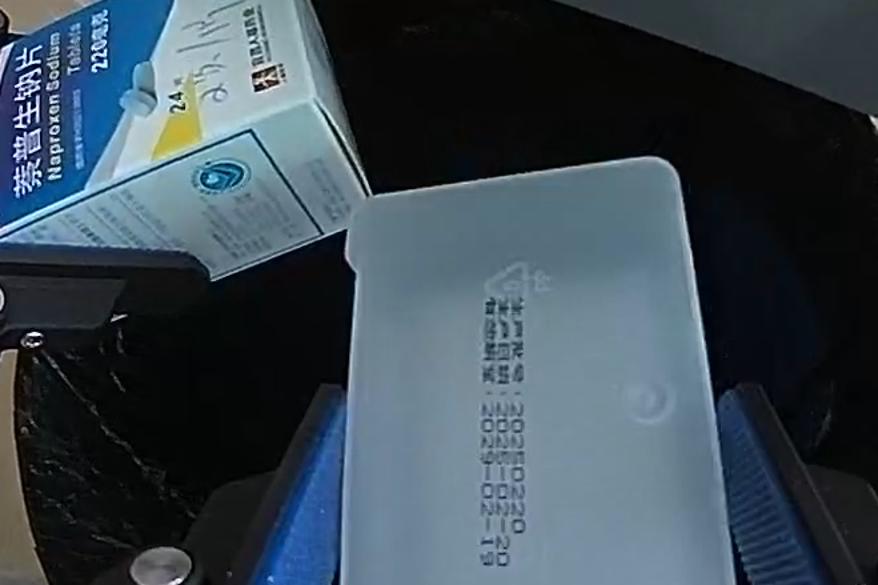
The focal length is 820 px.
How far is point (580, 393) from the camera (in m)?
0.104
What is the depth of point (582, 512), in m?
0.096
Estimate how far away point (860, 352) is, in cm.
15.0
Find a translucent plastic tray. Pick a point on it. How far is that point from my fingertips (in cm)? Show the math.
Where the fingertips would meet: at (554, 440), depth ≈ 12.9 cm
Translucent plastic tray: at (534, 545), depth ≈ 9.5 cm
Ahead = object depth - fingertip depth = 9.5 - 12.9 = -3.4 cm
Right of the fingertips ≈ -0.3 cm
Down from the fingertips ≈ 0.4 cm
Distance = √(ahead² + right² + down²) = √((-3.4)² + (-0.3)² + 0.4²) = 3.4 cm
